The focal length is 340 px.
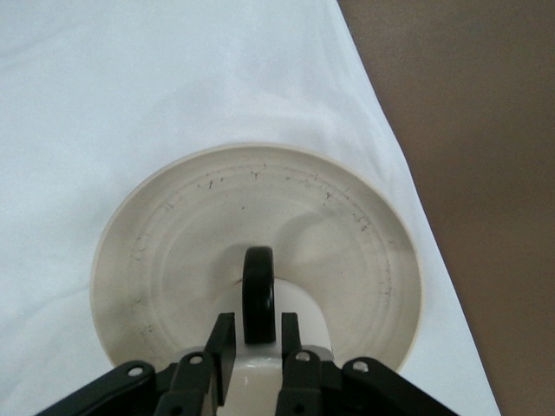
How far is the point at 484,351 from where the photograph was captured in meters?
0.273

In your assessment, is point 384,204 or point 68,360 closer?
point 384,204

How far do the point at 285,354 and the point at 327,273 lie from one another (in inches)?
5.07

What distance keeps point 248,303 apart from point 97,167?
14.5 cm

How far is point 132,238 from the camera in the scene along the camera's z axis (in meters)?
0.232

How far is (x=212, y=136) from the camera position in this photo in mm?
226

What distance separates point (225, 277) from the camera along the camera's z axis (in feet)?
0.811

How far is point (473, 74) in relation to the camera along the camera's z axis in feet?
0.730

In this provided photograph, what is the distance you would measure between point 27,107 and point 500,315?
1.244 ft

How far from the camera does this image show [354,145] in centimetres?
22.9

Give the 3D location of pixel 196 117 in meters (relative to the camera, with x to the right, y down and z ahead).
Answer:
(-0.055, -0.061, 0.223)

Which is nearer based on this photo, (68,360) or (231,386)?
(231,386)

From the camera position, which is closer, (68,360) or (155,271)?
(155,271)

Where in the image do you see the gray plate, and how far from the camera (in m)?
(174, 261), 0.243 m

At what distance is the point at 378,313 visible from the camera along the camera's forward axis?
9.87 inches

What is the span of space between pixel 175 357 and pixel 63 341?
0.182 m

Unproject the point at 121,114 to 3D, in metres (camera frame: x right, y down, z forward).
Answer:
(-0.105, -0.063, 0.222)

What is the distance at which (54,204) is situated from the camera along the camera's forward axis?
0.776ft

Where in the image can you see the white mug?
(278, 333)
